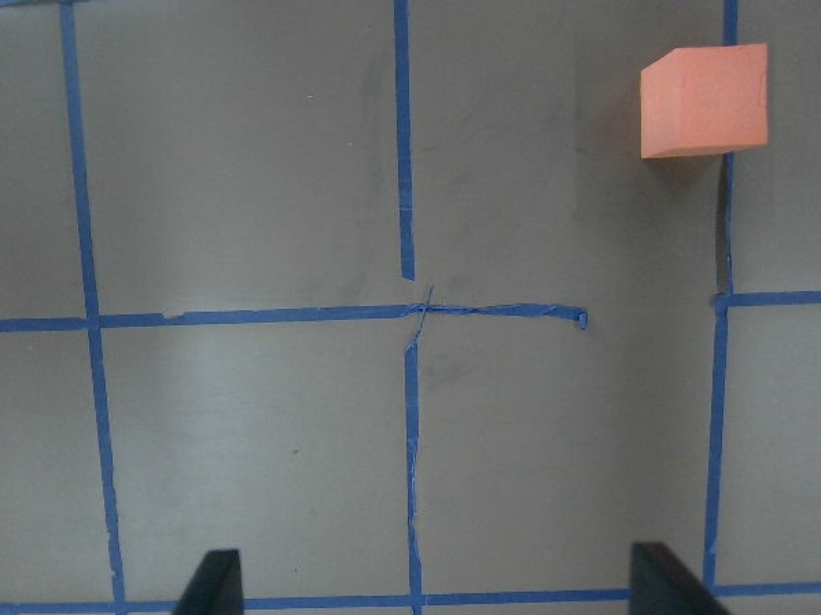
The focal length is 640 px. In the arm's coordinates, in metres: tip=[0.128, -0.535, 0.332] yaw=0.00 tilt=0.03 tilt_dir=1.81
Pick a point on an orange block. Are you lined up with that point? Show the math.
Orange block: pixel (703, 95)
Spot straight below the gripper: (406, 372)
Offset right in the image ~ 0.190 m
Offset up in the image ~ 0.184 m
Image right, in the arm's axes = (cos(yaw), sin(yaw)) = (cos(0.00), sin(0.00)) = (1.000, 0.000)
Image up, in the arm's axes = (-sin(yaw), cos(yaw)) = (0.000, 1.000)
Move = offset right * image right + offset up * image up = 0.190 * (1.000, 0.000) + 0.184 * (0.000, 1.000) = (0.190, 0.184) m
Goal = tip + move = (0.128, -0.535) + (0.190, 0.184) = (0.318, -0.351) m
Distance to move = sqrt(0.190**2 + 0.184**2) = 0.264 m
Lined up (within 0.02 m)? 0.264 >= 0.02, so no
